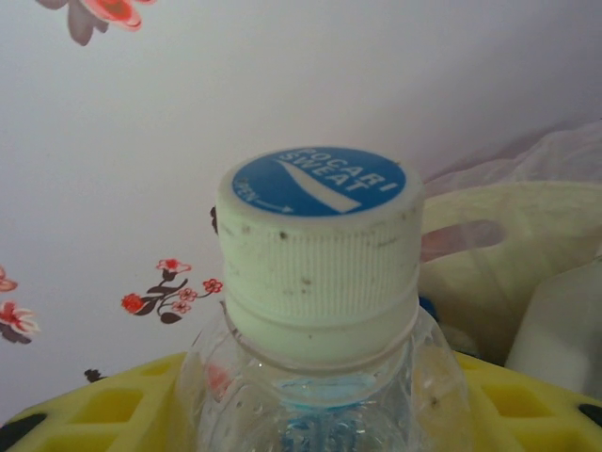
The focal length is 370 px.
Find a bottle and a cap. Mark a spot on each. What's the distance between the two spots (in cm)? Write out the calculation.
Bottle: at (321, 357), depth ≈ 6.7 cm
Cap: at (321, 221), depth ≈ 5.9 cm
Difference across the image ≈ 2.5 cm
Depth difference = 6.7 - 5.9 = 0.8 cm
Distance = sqrt(difference across the image^2 + depth difference^2) = sqrt(2.5^2 + 0.8^2) = 2.6 cm
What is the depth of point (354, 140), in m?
0.30
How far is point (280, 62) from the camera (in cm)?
26.3
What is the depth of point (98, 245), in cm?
36.2
